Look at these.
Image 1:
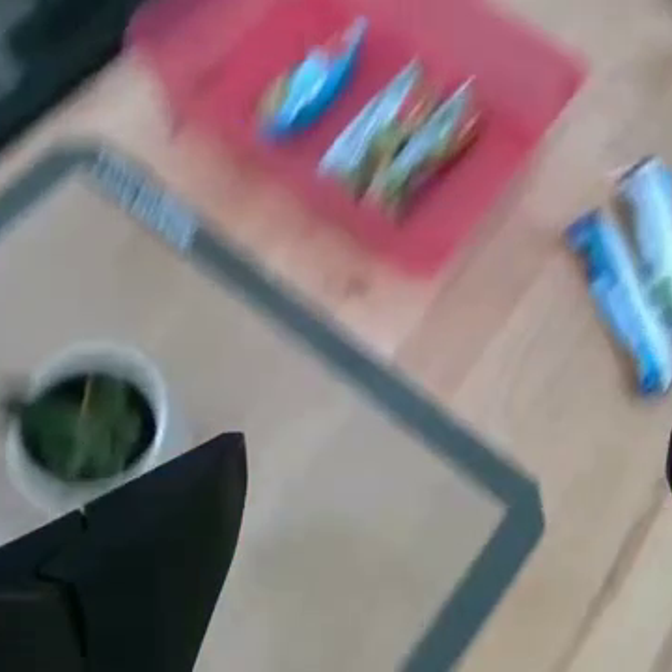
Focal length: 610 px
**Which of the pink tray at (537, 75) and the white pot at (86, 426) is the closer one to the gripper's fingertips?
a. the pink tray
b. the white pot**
b. the white pot

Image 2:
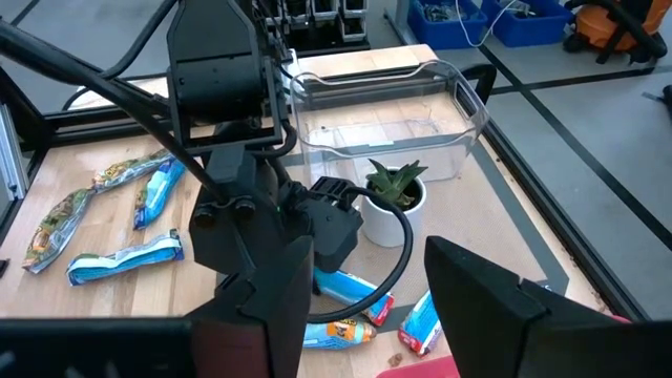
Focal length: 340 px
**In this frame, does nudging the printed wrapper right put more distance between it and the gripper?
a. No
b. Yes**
b. Yes

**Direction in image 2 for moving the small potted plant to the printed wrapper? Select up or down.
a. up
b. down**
b. down

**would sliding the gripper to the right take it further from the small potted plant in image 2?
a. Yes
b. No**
b. No

